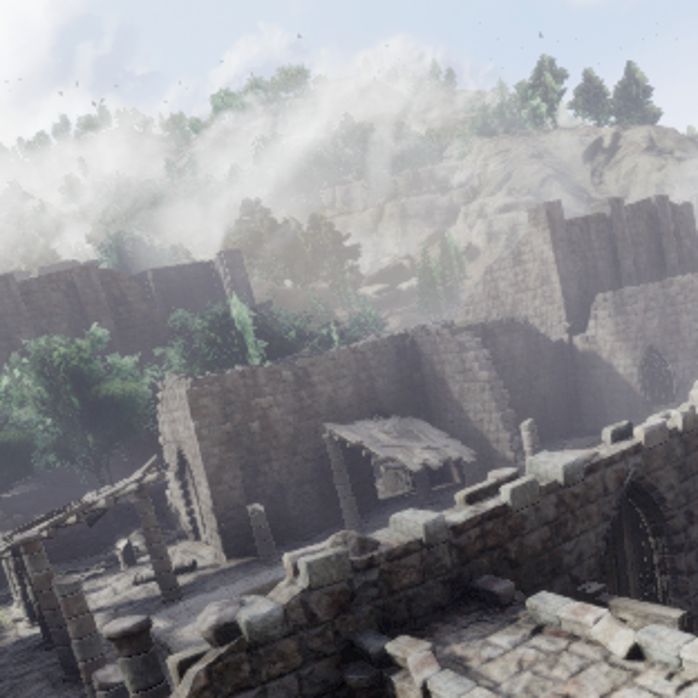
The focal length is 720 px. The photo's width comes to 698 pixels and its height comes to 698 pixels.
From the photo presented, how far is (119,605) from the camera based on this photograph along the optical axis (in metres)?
24.9

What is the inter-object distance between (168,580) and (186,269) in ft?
128

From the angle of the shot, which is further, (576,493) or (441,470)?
(441,470)

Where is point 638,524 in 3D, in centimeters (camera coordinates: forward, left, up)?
(1106, -482, -290)

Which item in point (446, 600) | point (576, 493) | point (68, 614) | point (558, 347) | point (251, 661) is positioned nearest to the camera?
point (251, 661)

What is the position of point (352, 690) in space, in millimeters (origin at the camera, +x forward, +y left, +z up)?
(7719, -15, -3896)

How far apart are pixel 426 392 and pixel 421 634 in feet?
79.4

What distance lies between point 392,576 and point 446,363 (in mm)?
22506

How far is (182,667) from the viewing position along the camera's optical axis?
25.0 feet

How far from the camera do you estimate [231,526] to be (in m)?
27.4

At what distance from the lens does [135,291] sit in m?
49.1

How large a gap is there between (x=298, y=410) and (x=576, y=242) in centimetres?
1844

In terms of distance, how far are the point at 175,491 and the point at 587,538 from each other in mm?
25277

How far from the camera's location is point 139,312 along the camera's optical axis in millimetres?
49132

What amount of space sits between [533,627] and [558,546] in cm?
236

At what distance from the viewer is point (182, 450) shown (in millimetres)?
30364

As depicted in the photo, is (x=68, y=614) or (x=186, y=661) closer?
(x=186, y=661)

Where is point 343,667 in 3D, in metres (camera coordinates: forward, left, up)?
(7.92, 0.08, -3.71)

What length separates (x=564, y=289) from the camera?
37.0 meters

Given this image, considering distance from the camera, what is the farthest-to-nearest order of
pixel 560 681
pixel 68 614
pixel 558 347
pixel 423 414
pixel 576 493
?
pixel 558 347 → pixel 423 414 → pixel 68 614 → pixel 576 493 → pixel 560 681

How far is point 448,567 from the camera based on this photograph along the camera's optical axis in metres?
8.69

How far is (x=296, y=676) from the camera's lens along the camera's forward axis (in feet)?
25.1

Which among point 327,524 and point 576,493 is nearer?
point 576,493
